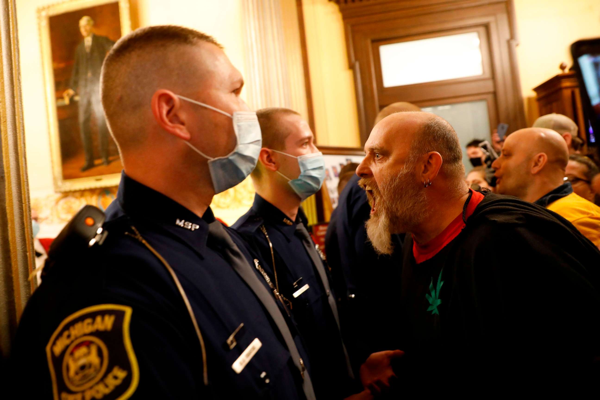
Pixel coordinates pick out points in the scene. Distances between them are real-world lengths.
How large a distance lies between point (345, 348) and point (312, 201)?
9.60 feet

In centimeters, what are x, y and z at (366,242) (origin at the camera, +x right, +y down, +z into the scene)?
(38, 24, 266)

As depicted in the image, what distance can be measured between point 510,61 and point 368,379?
5.93 meters

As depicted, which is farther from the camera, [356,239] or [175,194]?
[356,239]

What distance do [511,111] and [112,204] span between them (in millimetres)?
6461

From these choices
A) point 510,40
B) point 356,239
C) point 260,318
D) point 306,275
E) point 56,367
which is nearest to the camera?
point 56,367

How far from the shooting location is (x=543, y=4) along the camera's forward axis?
6.62 meters

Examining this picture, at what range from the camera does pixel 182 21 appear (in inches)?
235

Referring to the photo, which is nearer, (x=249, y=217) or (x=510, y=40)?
(x=249, y=217)

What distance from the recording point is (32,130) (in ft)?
21.3

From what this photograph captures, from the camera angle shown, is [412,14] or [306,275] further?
[412,14]

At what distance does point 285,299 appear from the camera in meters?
1.94

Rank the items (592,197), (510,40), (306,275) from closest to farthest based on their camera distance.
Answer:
(306,275) < (592,197) < (510,40)

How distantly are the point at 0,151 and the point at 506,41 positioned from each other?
6857 mm

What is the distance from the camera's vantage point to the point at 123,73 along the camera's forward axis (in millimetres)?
1244

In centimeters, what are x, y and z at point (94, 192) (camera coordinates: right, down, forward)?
(-277, -10, 633)

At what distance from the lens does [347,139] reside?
6922mm

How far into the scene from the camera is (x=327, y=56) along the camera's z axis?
6.93 metres

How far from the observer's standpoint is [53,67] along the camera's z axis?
6301 mm

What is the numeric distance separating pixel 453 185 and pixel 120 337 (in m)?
1.47

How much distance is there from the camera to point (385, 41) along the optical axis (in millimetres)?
6895

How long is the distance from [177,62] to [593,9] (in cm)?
717

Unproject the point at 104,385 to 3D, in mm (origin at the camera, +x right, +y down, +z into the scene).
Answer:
(-360, 343, 865)
